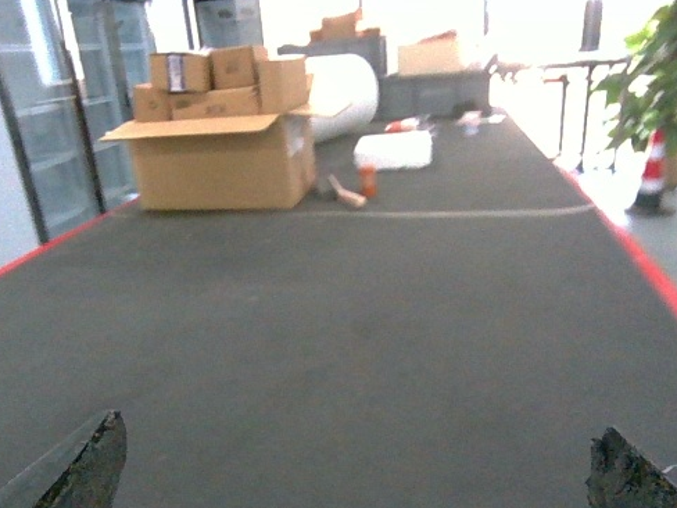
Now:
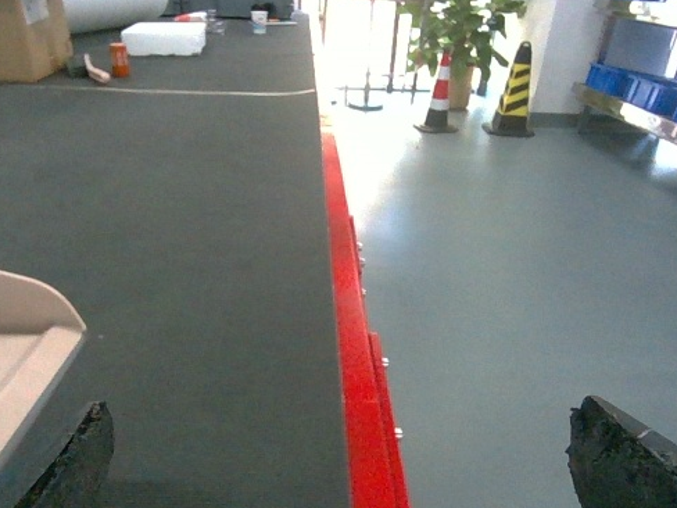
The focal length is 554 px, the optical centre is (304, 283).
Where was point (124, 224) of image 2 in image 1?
[482, 400]
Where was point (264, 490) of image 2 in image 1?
out of view
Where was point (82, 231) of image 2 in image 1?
[441, 410]
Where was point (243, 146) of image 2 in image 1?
[555, 286]
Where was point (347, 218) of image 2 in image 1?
out of view
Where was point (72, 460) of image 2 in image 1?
on the gripper
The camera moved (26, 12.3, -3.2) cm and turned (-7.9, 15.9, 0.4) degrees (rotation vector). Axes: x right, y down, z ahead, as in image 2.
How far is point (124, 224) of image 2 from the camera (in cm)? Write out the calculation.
In image 1: (482, 400)
Lens distortion: small
Corrected for the turn = (482, 400) rotated by (7.9, -15.9, -0.4) degrees = (321, 317)
Disparity in x = 321 - 124 = 197 px
Pixels from centre = 321 - 304 = 17 px
Depth = (focal length · move right - pixels from centre · move ahead) / disparity = (554 · 26 - 17 · (-3.2)) / 197 = (14404 - (-54.4)) / 197 = 14458.4 / 197 = 73.4 cm
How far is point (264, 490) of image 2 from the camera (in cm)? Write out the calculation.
In image 1: out of view, so can't triangulate
Depth ≈ 36.5 cm
